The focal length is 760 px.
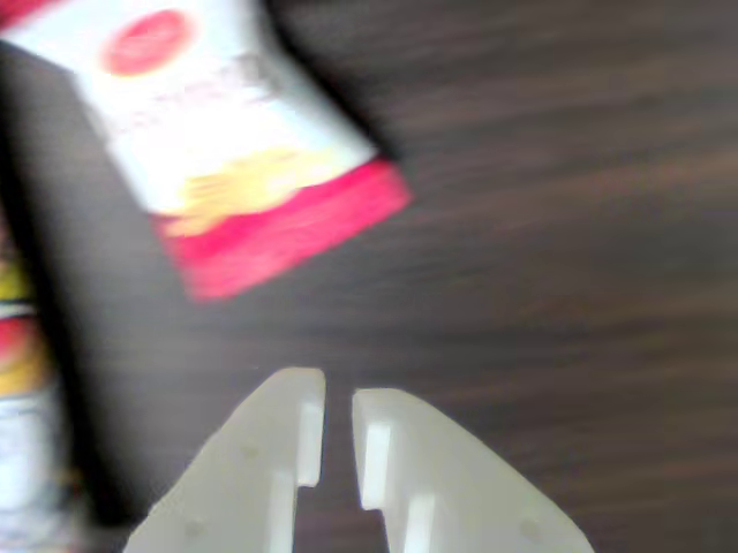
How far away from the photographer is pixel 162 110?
0.638ft

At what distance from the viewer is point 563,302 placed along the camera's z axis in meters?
0.24

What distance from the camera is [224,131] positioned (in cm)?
19.8

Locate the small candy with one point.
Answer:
(219,161)

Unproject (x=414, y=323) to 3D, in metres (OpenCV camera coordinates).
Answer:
(0.006, 0.016, 0.243)

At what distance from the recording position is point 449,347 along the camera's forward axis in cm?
24.6

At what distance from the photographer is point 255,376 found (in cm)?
24.9

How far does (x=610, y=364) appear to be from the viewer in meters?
0.25

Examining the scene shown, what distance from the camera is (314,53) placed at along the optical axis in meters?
0.21

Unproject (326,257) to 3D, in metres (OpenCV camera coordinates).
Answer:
(-0.021, -0.005, 0.235)

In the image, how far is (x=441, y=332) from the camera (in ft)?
0.80
